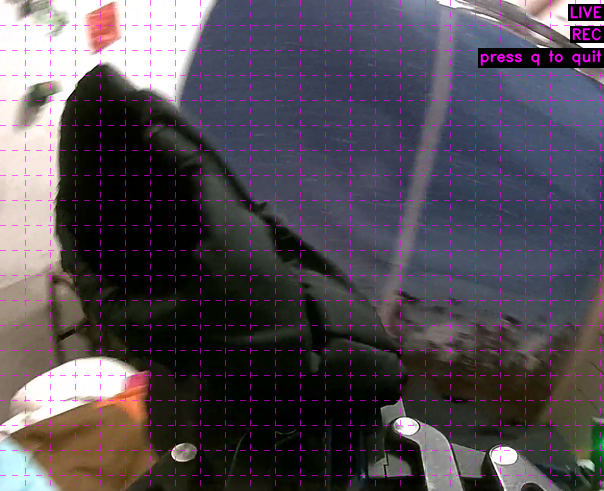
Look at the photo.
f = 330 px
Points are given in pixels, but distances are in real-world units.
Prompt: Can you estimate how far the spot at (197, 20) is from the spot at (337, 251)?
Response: The straight-line distance between the spot at (337, 251) and the spot at (197, 20) is 112.7 cm.

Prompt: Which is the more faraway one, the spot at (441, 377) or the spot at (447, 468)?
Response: Ranking the spot at (441, 377) and the spot at (447, 468) by depth, the farther comes out as the spot at (441, 377).

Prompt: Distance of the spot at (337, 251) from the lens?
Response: Along the camera's viewing axis, the spot at (337, 251) is 87.5 cm out.

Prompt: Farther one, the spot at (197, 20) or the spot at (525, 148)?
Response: Out of the spot at (197, 20) and the spot at (525, 148), the one further from the camera is the spot at (197, 20).

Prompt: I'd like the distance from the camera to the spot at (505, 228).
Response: Looking through the camera, the spot at (505, 228) is about 81.8 cm away.

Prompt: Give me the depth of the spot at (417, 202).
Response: Along the camera's viewing axis, the spot at (417, 202) is 84.5 cm out.

